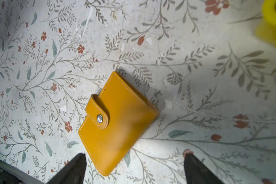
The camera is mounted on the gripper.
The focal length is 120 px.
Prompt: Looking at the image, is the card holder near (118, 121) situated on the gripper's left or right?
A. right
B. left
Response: B

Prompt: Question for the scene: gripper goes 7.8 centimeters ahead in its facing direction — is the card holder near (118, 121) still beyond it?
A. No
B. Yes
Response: A

